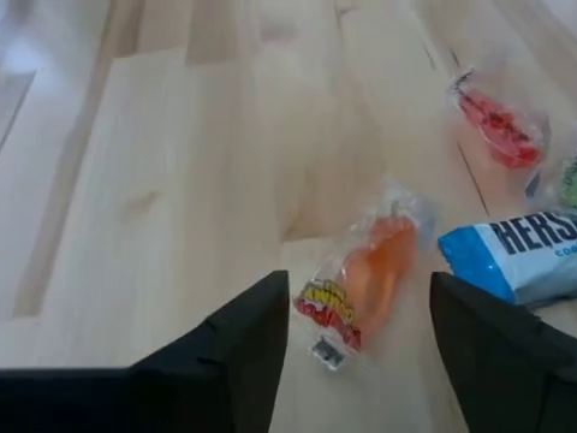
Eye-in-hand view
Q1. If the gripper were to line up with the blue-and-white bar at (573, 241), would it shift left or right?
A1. right

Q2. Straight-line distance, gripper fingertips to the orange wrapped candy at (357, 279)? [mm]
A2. about 10 mm

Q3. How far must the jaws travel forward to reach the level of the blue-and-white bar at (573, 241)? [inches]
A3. about 0.7 in

